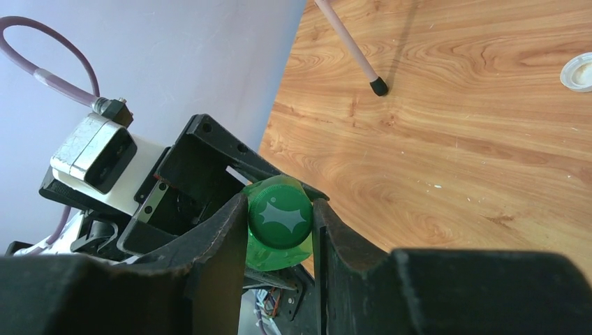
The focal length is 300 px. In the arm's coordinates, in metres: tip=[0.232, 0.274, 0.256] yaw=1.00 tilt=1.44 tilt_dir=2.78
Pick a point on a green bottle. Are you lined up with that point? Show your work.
Green bottle: pixel (280, 206)
Where the gripper would land if lowered straight down: (509, 249)
Gap right in the picture ≈ 0.015 m, ignoring height (the point only appears left of the landing spot because of the viewpoint)
Gap up in the picture ≈ -0.008 m, ignoring height (the point only appears above the landing spot because of the viewpoint)
Picture right, in the arm's axes = (cos(yaw), sin(yaw)) = (cos(1.00), sin(1.00)) = (0.540, 0.841)
Picture up, in the arm's axes = (-sin(yaw), cos(yaw)) = (-0.841, 0.540)
Move = gap right × picture right + gap up × picture up = 0.015 × (0.540, 0.841) + (-0.008) × (-0.841, 0.540) = (0.015, 0.008) m
Goal = tip + move = (0.232, 0.274) + (0.015, 0.008) = (0.247, 0.282) m
Length of the move = √(0.015² + 0.008²) = 0.017 m
Lined up (within 0.02 m)? 0.017 < 0.02, so yes
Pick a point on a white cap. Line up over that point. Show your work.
White cap: pixel (576, 72)
Where the gripper would land if lowered straight down: (509, 249)
Gap right in the picture ≈ 0.093 m
Gap up in the picture ≈ 0.127 m
Picture right, in the arm's axes = (cos(yaw), sin(yaw)) = (cos(1.00), sin(1.00)) = (0.540, 0.841)
Picture up, in the arm's axes = (-sin(yaw), cos(yaw)) = (-0.841, 0.540)
Move = gap right × picture right + gap up × picture up = 0.093 × (0.540, 0.841) + 0.127 × (-0.841, 0.540) = (-0.057, 0.147) m
Goal = tip + move = (0.232, 0.274) + (-0.057, 0.147) = (0.175, 0.421) m
Length of the move = √((-0.057)² + 0.147²) = 0.158 m
Lined up to begin with (within 0.02 m)? 0.158 ≥ 0.02, so no
